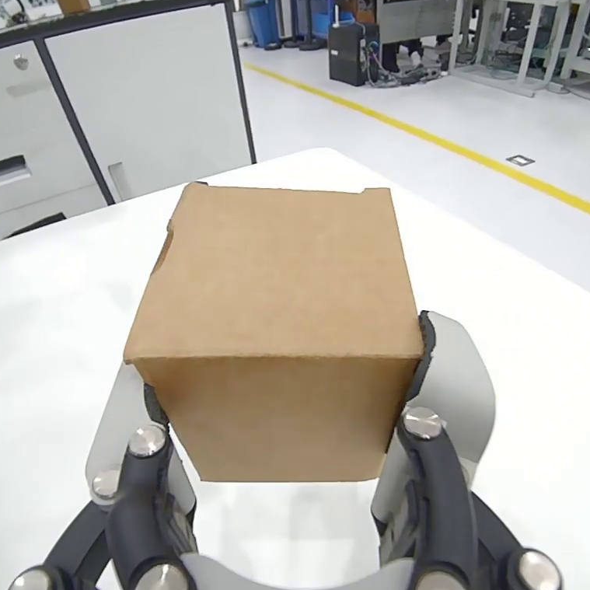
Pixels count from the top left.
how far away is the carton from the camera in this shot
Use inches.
3.9 in.
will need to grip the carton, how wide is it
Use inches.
3.0 in.
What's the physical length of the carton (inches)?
4.4 in.
